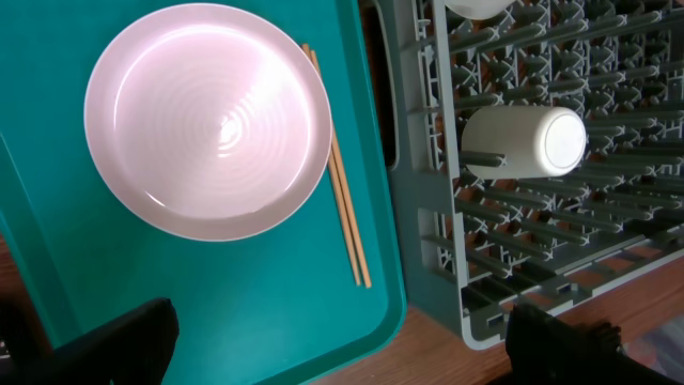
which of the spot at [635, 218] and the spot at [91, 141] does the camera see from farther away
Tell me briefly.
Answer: The spot at [635, 218], I'd say.
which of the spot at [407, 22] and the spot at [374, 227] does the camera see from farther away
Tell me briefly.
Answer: The spot at [374, 227], I'd say.
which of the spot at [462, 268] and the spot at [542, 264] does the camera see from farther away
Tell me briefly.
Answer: The spot at [542, 264], I'd say.
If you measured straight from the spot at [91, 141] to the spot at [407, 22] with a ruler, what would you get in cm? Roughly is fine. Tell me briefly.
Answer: Approximately 26 centimeters.
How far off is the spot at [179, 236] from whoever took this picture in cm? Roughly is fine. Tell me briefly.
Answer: Somewhere near 30 centimeters.
